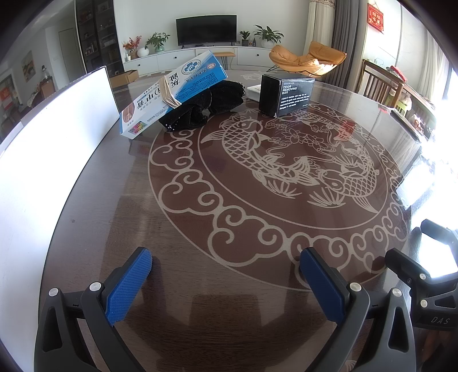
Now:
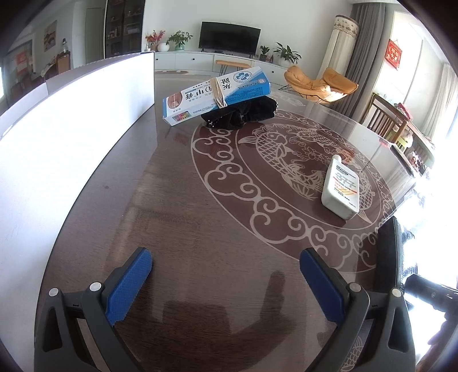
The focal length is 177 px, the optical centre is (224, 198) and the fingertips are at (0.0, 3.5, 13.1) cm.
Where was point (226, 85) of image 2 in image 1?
[174, 81]
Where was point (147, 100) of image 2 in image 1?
[110, 117]
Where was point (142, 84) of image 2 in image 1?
[100, 103]
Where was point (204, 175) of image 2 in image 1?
[158, 192]
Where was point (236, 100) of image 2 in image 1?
[189, 95]
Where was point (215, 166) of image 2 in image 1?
[171, 178]
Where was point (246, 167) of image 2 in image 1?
[208, 172]
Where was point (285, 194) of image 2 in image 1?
[256, 197]
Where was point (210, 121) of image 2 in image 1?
[168, 124]
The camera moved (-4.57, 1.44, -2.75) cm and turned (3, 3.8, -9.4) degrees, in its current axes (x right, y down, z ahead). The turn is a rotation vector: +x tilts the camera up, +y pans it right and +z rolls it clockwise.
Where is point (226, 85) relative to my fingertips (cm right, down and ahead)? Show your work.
Match in image 1: (174, 81)
Lens distortion: too large to triangulate
Estimated depth ≈ 18.5 cm
Right of the camera ≈ 0.3 cm
Down from the camera ≈ -14.1 cm
From the fingertips = (right, down, depth) - fingertips = (0.3, -14.1, 18.5) - (0.0, 3.5, 13.1) = (0.3, -17.6, 5.4) cm
Between the fingers? no
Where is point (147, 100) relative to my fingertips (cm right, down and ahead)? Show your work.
Match in image 1: (110, 117)
Lens distortion: too large to triangulate
Estimated depth ≈ 23.6 cm
Right of the camera ≈ -12.5 cm
Down from the camera ≈ -16.0 cm
From the fingertips = (right, down, depth) - fingertips = (-12.5, -16.0, 23.6) - (0.0, 3.5, 13.1) = (-12.5, -19.5, 10.5) cm
Between the fingers? no
